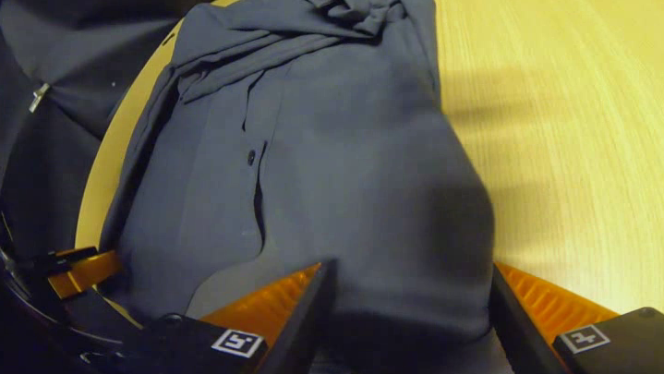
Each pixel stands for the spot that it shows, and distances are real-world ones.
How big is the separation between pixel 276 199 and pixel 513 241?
0.170 metres

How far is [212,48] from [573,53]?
0.423 metres

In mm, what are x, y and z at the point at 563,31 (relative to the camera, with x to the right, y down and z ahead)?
(203, -156, 170)

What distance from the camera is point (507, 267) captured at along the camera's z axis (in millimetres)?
129

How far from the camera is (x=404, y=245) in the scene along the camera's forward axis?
0.552ft

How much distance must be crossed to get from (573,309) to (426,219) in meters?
0.104

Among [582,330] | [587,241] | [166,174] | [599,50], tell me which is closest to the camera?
[582,330]

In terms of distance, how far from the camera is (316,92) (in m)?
0.258

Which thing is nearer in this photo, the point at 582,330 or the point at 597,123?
the point at 582,330

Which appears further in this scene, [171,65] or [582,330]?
[171,65]

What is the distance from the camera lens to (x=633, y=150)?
119mm

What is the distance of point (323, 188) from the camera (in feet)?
0.698

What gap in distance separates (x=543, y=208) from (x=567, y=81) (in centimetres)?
11.9

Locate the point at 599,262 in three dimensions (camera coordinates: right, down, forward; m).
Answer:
(0.149, 0.060, 0.115)

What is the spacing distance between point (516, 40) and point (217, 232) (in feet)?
1.079

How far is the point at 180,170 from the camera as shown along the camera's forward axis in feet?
1.024

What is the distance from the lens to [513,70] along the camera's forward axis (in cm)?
18.4

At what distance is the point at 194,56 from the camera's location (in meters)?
0.352

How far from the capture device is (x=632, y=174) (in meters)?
0.117

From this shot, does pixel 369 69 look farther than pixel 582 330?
Yes

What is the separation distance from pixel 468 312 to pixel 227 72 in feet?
1.244

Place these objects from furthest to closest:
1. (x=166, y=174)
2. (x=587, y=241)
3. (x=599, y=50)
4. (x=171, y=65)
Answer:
1. (x=171, y=65)
2. (x=166, y=174)
3. (x=599, y=50)
4. (x=587, y=241)

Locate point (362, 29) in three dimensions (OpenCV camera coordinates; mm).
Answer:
(22, -165, 238)
